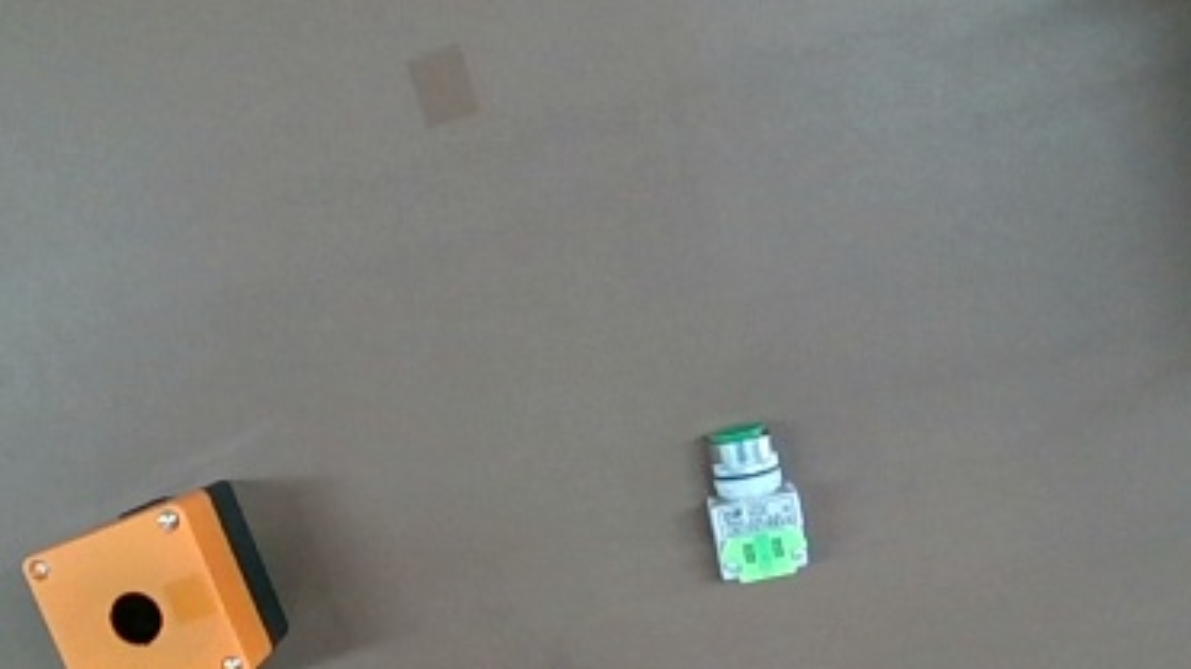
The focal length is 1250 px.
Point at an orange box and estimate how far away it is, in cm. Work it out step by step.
Location: (161, 609)
Opposite edges: (58, 649), (259, 566)
Size in pixels = sqrt((259 - 58)^2 + (649 - 566)^2) = 217 px
Physical size: about 8.7 cm
Depth = focal length * physical size / size in pixels = 1250 * 8.7 / 217 = 50.1 cm
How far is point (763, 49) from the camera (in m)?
0.52
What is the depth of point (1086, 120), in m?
0.52
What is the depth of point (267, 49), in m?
0.53
